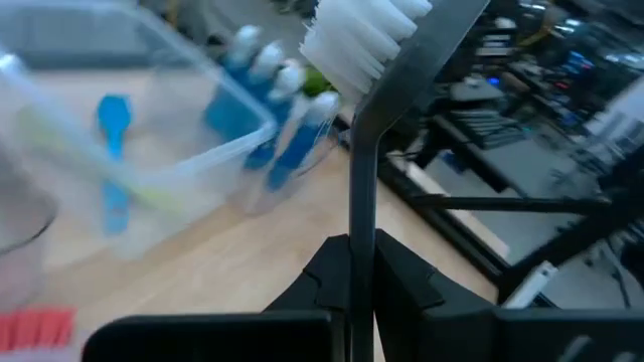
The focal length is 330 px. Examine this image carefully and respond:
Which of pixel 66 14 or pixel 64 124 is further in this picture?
pixel 66 14

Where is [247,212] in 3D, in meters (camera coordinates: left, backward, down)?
(0.108, -0.454, 0.039)

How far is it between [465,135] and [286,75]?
68.5 centimetres

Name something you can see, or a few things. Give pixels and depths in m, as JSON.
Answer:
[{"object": "dark-handled brush", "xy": [359, 160], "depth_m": 0.084}]

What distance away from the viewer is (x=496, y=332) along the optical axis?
3.6cm

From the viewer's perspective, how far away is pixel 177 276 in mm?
348

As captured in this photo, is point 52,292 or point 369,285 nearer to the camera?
point 369,285

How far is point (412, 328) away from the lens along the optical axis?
6.2 cm

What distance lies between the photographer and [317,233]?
19.37 inches

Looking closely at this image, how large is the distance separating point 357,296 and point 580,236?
597 millimetres

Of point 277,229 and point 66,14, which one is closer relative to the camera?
point 66,14

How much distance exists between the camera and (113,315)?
29.5cm

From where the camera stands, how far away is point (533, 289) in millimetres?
552

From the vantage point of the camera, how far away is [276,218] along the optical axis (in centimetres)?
47.3

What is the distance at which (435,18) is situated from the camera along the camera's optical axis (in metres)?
0.076

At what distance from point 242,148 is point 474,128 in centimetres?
83.3

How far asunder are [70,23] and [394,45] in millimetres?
403

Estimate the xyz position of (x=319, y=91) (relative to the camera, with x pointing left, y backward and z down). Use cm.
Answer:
(1.0, -61.7, -17.7)
